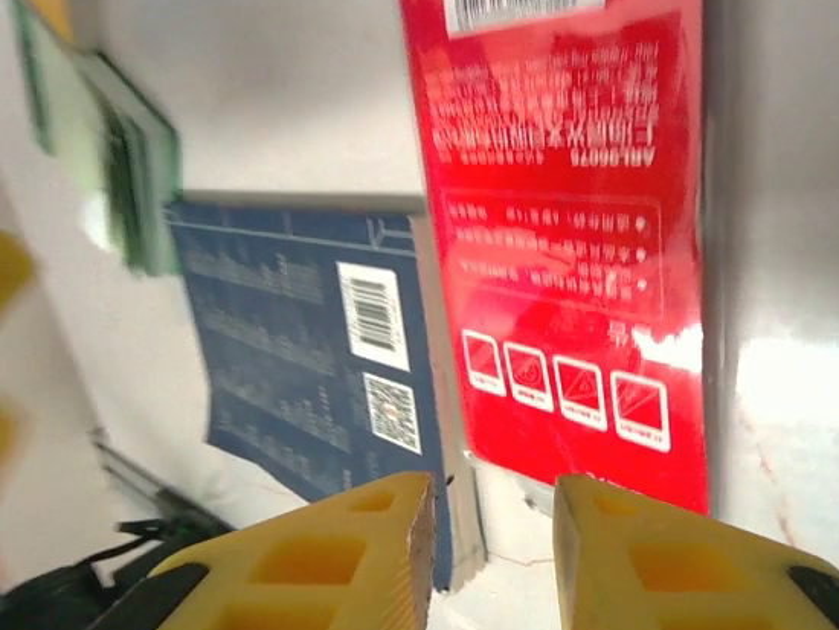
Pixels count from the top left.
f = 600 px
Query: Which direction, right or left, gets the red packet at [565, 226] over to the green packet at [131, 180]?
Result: left
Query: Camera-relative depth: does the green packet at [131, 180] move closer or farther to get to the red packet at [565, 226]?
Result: closer
